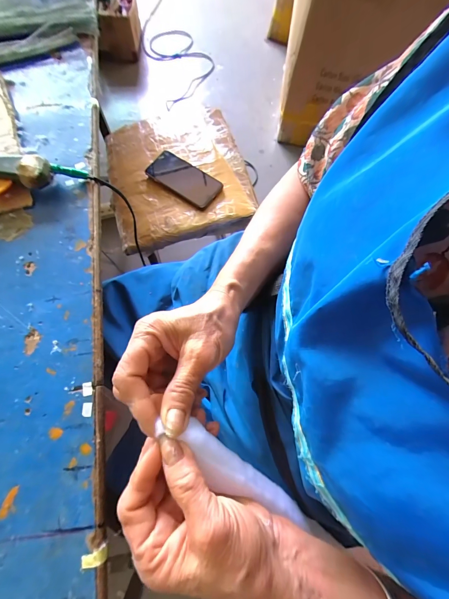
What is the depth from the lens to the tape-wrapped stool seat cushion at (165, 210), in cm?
64.9
